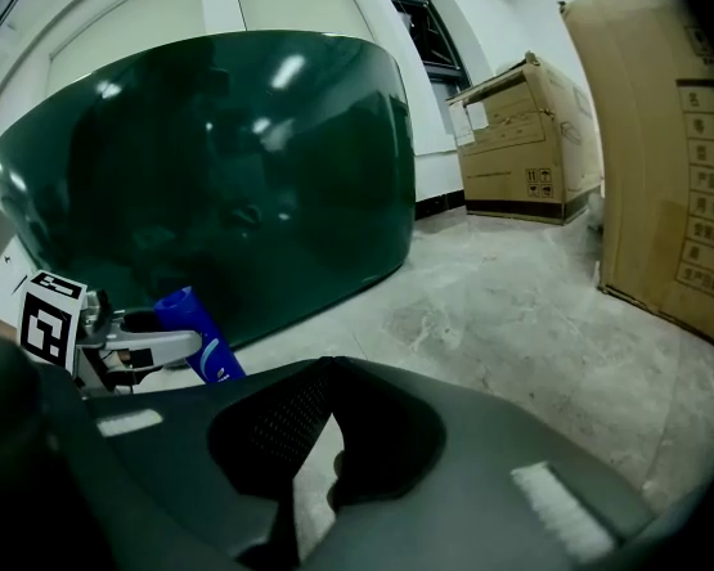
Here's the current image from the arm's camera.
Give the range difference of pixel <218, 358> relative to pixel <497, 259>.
Something like -22.0 centimeters.
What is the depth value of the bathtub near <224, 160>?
Somewhere near 20.0 centimeters.
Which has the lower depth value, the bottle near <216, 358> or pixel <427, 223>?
the bottle near <216, 358>
